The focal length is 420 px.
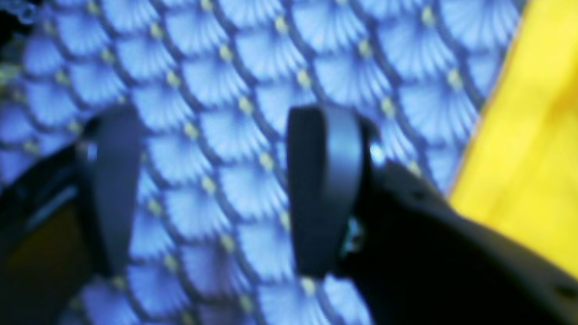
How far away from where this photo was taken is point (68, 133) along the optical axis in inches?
7.94

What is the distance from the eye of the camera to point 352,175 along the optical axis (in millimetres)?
90

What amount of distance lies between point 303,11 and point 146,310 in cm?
15.6

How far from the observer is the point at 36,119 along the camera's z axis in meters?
0.205

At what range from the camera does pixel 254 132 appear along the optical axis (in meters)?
0.190

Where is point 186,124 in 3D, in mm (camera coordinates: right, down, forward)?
(-49, -18, 194)

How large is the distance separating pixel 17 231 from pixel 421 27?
17.3 centimetres

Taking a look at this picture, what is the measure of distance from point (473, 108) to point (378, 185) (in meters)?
0.111

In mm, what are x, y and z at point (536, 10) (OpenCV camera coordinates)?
(97, -61, 183)

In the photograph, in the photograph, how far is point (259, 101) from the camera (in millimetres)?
192

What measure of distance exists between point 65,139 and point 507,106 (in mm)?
202

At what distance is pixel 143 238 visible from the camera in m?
0.190

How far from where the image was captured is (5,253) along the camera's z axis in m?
0.062

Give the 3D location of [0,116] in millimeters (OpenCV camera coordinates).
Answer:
(-160, -26, 209)

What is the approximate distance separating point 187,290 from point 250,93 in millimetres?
95

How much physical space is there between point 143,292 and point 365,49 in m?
0.149

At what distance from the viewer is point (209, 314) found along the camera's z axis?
0.183m

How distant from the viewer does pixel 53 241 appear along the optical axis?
0.077m
